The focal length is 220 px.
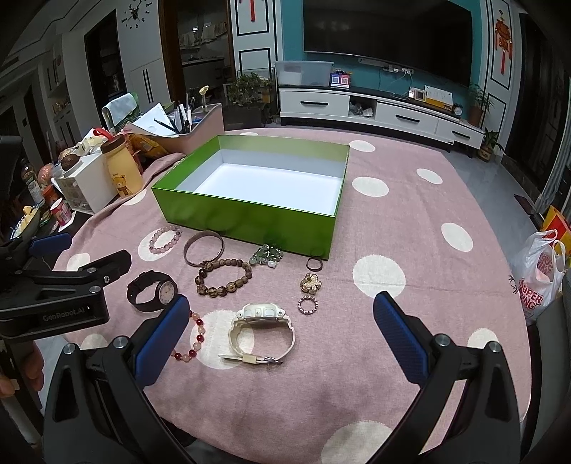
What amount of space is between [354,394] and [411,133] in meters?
2.069

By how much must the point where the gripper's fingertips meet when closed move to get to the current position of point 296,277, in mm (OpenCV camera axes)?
(16, 19, 133)

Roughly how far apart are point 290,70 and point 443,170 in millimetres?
1609

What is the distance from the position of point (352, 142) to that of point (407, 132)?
155.8 centimetres

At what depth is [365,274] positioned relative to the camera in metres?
0.259

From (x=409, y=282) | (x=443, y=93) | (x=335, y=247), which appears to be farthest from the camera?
(x=443, y=93)

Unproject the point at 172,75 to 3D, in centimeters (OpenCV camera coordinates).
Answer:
(-132.6, -187.7, 189.1)

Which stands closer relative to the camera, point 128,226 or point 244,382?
point 244,382

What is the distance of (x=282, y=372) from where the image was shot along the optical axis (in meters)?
0.183

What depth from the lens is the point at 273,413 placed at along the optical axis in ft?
0.499

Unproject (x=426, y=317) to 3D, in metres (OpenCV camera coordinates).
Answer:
(0.171, 0.102, 0.207)

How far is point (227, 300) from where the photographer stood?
9.54 inches

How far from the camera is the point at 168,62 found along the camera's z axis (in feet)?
5.702

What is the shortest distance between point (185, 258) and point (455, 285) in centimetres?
38.3

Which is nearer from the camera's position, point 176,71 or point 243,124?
point 243,124

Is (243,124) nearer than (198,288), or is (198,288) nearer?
(198,288)

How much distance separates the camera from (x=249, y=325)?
220 millimetres

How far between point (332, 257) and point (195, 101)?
599 millimetres

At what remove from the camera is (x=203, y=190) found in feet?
1.317

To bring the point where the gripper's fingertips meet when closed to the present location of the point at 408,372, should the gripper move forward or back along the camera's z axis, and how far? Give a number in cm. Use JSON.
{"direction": "back", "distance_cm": 6.5}

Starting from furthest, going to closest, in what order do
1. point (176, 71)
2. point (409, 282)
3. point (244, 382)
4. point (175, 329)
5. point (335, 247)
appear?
point (176, 71), point (335, 247), point (409, 282), point (244, 382), point (175, 329)

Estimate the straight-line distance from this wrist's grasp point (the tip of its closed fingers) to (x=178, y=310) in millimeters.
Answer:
63

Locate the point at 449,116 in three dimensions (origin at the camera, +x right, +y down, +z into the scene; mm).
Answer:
(1493, -1028, 1333)

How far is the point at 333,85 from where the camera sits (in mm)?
1551

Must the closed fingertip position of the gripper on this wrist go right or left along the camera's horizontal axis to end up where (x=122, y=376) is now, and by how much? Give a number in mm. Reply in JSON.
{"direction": "left", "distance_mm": 53}

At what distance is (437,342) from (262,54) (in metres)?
2.341

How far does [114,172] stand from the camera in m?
0.363
